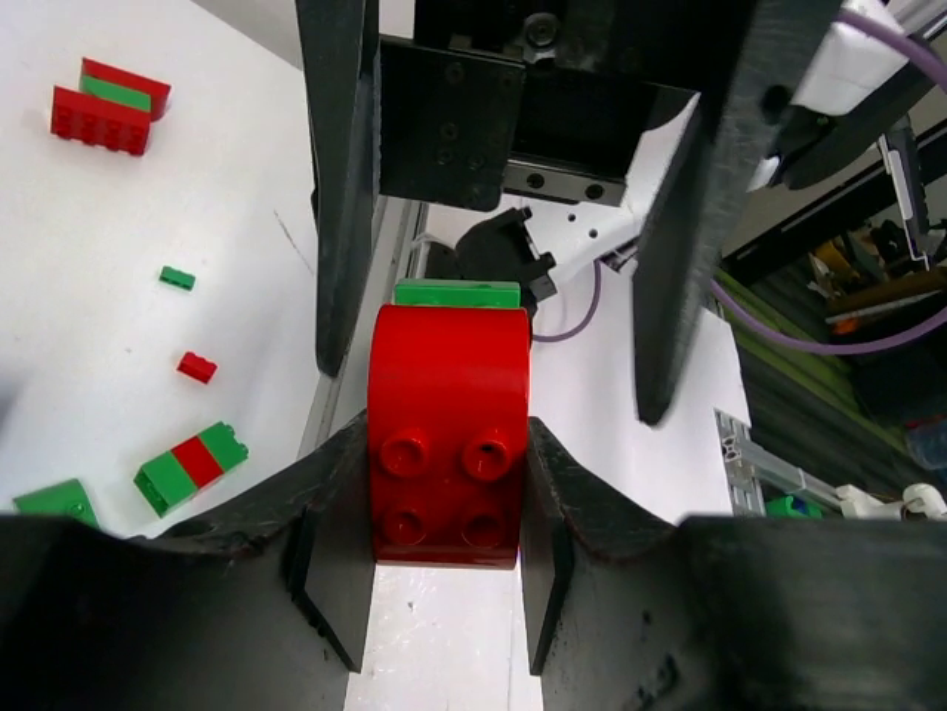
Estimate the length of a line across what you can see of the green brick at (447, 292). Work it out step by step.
Real size ≈ 3.1 cm
Edges: (395, 291), (520, 295)
Apparent size = √((520 − 395)² + (295 − 291)²) = 125 px
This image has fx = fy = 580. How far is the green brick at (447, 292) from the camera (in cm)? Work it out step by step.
Depth = focal length × real size / apparent size = 580 × 3.1 / 125 = 14.4 cm
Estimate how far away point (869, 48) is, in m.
0.339
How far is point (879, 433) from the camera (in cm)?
385.0
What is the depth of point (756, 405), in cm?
292.5
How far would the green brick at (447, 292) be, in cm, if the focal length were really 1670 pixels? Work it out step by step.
Depth = focal length × real size / apparent size = 1670 × 3.1 / 125 = 41.4 cm
